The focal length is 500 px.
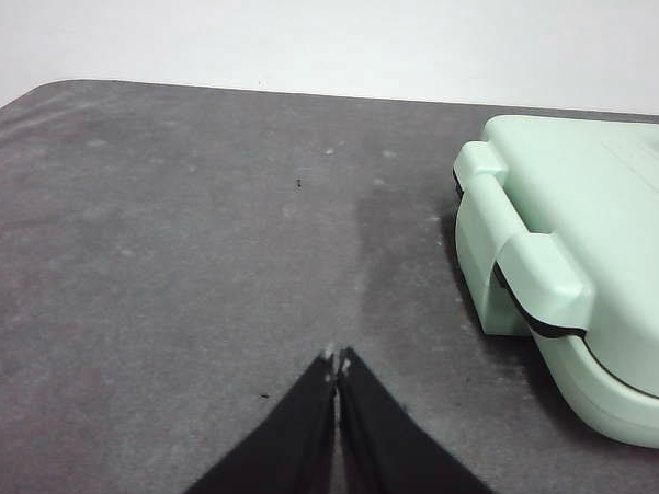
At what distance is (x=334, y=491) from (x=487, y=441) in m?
0.078

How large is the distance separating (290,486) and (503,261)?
0.692 ft

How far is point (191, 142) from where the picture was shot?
0.519 metres

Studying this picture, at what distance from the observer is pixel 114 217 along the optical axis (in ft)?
1.277

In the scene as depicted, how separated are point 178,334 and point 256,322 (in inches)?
1.76

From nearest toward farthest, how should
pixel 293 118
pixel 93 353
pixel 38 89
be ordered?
pixel 93 353, pixel 293 118, pixel 38 89

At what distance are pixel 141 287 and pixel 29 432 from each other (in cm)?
10.9

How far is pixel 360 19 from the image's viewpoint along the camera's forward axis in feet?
2.088

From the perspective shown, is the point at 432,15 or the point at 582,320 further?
the point at 432,15

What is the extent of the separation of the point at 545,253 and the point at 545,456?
3.78 inches

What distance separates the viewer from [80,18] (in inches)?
24.61

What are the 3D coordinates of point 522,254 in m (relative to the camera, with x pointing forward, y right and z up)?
(0.243, 0.094, -0.004)

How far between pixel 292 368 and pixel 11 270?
0.660 ft

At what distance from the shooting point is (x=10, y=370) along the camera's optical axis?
0.853 feet

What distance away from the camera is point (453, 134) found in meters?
0.585

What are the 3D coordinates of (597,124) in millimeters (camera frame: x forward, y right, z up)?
(372, 201, 92)

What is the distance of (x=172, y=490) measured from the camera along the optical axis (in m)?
0.213

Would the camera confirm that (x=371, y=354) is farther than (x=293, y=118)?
No

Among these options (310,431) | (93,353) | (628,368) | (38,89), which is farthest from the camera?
(38,89)

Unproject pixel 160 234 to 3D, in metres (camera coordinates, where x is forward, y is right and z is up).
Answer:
(0.372, -0.125, 0.009)

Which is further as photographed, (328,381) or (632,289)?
(632,289)

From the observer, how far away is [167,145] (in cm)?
51.0

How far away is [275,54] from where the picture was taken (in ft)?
2.151
